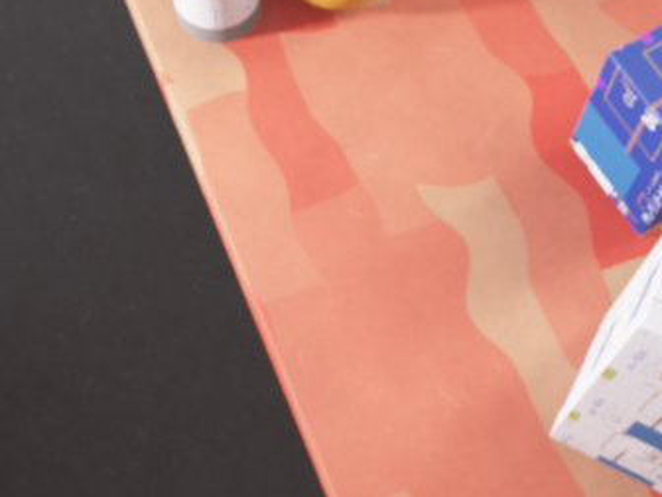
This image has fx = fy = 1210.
In camera coordinates, point <245, 12> has a depth of 64.5 cm.
The 3D distance between point <395, 251> and point <422, 121> comes to 7.6 cm.
The distance from the camera to point <609, 178> is 62.0 cm.
Measured from the camera, point <645, 174> is 58.3 cm away.
Measured from the camera, point <611, 361> is 46.3 cm away.
The range from the camera to point <395, 251> is 61.8 cm.
From the lens, point <422, 121> is about 64.6 cm away.
Along the camera's viewing axis, point <8, 306> is 160.1 cm out.
